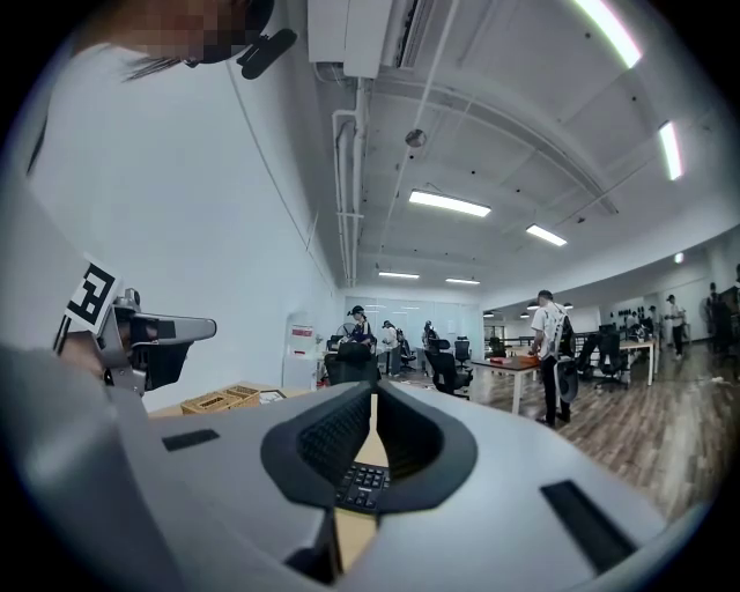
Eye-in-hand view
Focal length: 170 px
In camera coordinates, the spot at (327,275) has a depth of 389.8 centimetres.
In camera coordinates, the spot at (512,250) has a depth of 425.7 centimetres.
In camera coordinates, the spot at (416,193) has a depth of 194.3 centimetres.
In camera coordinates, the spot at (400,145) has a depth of 194.9 centimetres.
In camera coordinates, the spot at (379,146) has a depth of 198.8 centimetres.
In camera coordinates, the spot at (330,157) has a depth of 209.8 centimetres.
